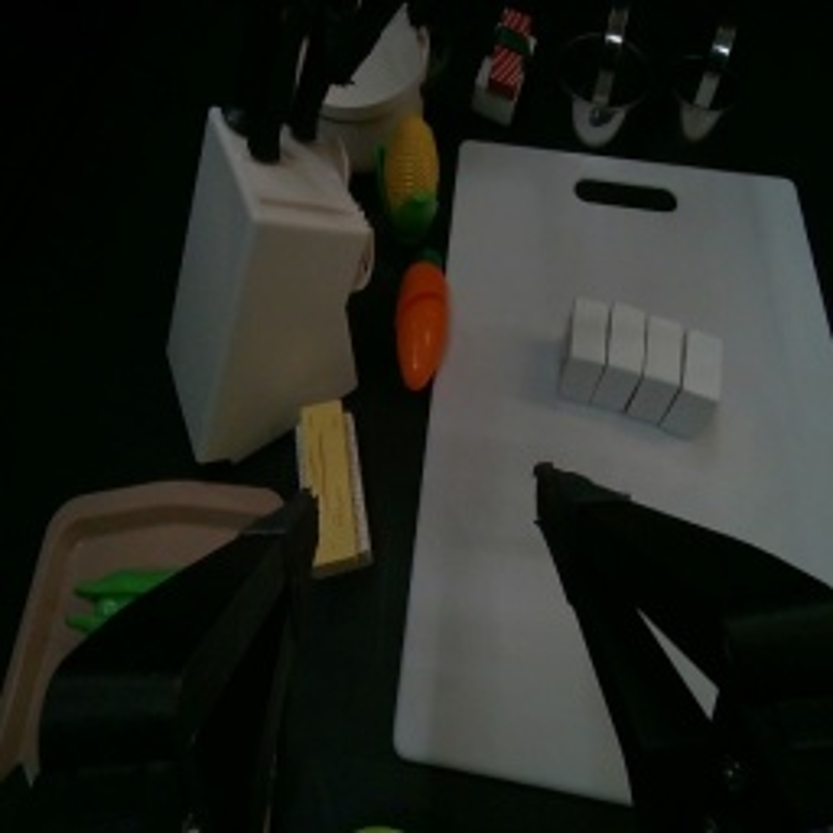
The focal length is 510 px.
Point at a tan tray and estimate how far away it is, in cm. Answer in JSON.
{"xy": [144, 532], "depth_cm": 30.1}
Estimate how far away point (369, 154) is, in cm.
40.0
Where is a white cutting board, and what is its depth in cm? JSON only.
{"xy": [574, 450], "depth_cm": 32.0}
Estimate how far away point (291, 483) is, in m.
0.32
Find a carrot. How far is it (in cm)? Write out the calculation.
Pixel: (427, 314)
Edges: (395, 325), (447, 325)
Size in the image = 447 - 395 = 52 px
Real size ≈ 3.4 cm
Distance = focal length × real size / size in the image = 510 × 3.4 / 52 = 33.3 cm
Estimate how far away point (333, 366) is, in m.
0.31
